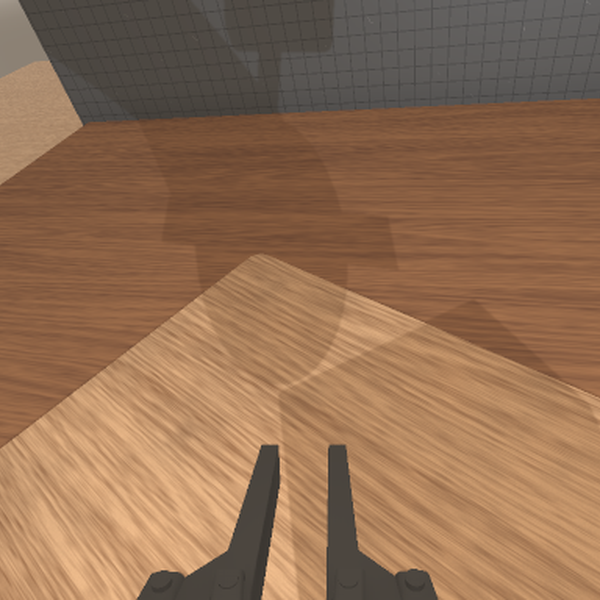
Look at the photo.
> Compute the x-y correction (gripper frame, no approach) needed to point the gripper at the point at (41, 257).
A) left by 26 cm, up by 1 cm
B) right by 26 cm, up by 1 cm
A)
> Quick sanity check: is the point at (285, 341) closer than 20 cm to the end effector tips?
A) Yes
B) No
A)
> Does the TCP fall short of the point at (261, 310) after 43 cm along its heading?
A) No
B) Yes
A)
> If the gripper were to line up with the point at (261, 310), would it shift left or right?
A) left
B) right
A)
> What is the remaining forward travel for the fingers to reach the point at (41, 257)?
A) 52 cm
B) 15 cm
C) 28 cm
C)
